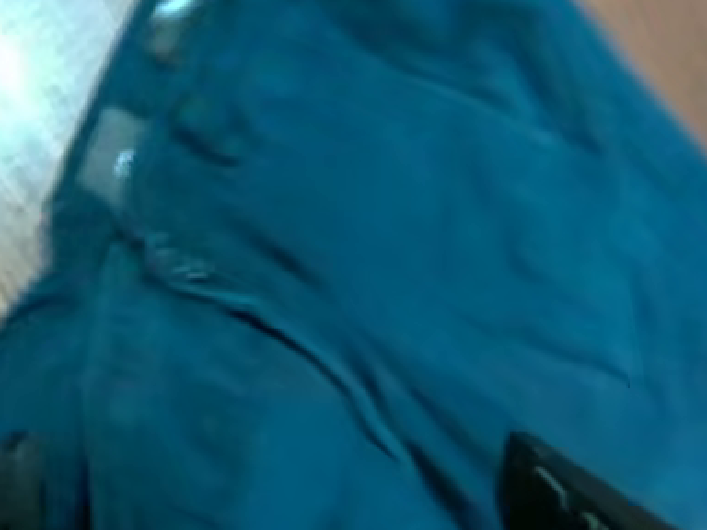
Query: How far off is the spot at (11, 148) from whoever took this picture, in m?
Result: 0.206
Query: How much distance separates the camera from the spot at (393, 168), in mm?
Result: 289
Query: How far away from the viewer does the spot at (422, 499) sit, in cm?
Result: 28.2
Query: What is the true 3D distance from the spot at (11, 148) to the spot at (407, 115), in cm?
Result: 17.8
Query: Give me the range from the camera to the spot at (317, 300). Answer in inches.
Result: 10.4
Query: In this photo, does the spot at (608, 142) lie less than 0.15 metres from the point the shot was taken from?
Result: No.
